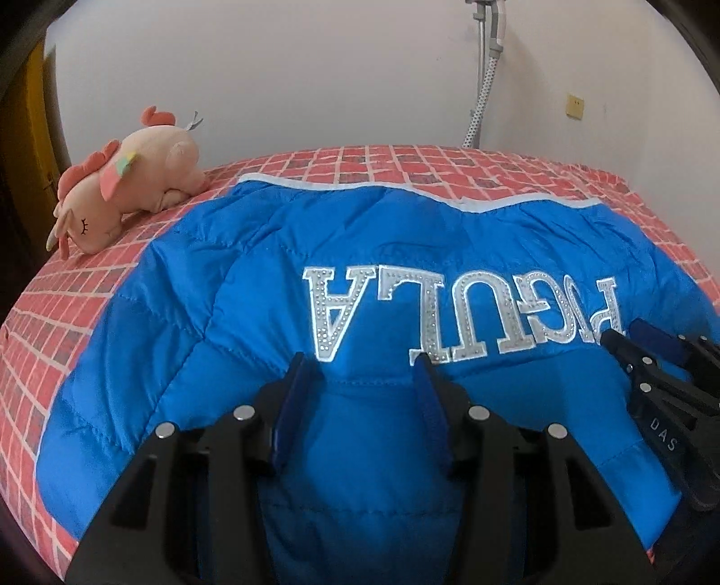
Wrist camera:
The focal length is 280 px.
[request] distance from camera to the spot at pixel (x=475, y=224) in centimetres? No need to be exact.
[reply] Around 17 cm
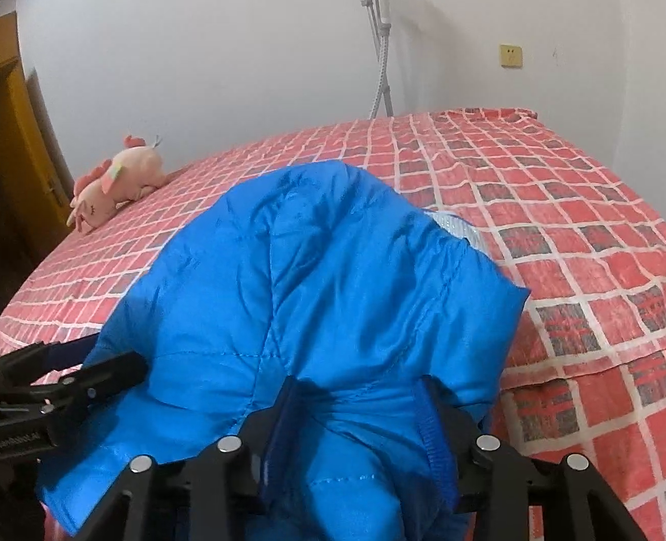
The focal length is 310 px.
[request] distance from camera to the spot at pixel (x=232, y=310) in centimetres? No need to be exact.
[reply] Around 14 cm
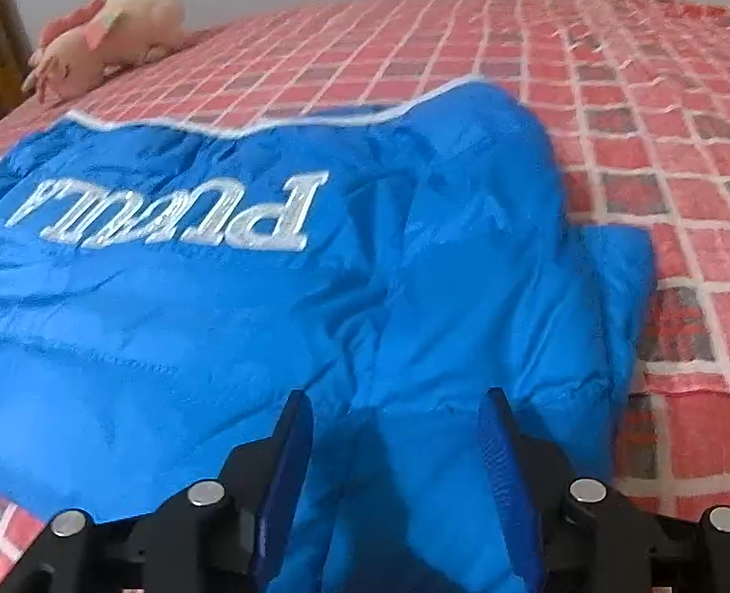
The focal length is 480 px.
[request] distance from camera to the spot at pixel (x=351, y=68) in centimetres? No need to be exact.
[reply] Around 46 cm
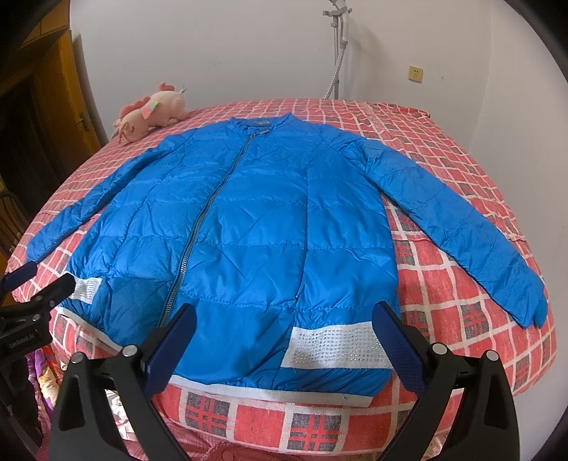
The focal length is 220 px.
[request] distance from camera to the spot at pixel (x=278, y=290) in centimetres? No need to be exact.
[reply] Around 21 cm
